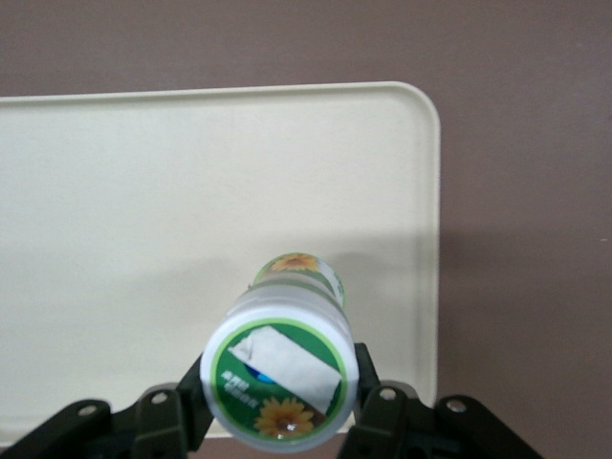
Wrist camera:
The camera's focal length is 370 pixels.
Q: How far back from the lens is point column 531, row 207?
A: 28.2 centimeters
Q: I'd like to know which is nearer the camera: point column 472, row 444 or the green gum at column 283, row 369.
A: point column 472, row 444
Q: Along the optical axis, what's the offset from point column 498, row 435 to the cream tray at column 143, row 211?
A: 19.2 centimeters
Q: Depth to point column 311, row 100, please.
A: 26.8 centimeters
Q: what's the real distance point column 311, row 100 to point column 69, row 199
A: 19.7 centimeters
Q: Point column 472, row 422 or point column 69, row 199: which one is nearer the camera?
A: point column 472, row 422
